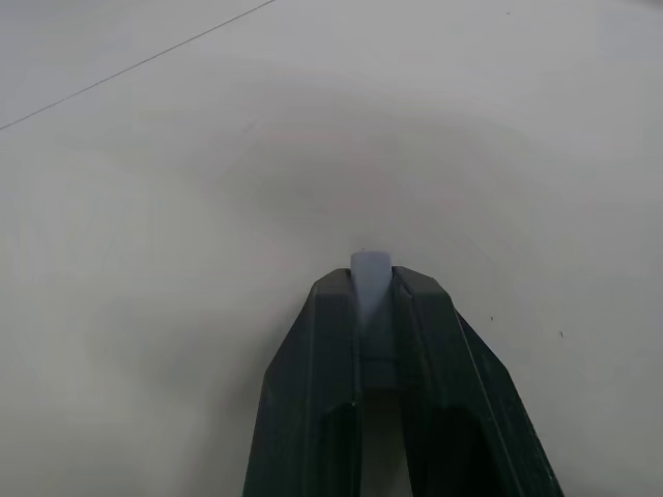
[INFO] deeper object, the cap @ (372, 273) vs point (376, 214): Point (376, 214).
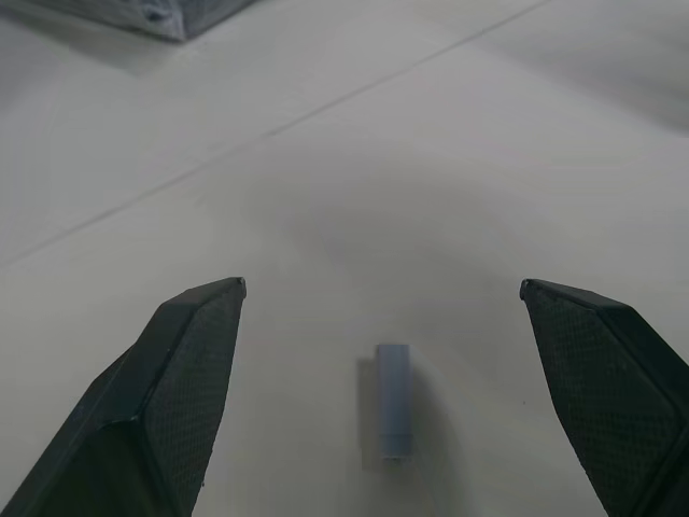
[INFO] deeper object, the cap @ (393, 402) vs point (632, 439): The cap @ (393, 402).
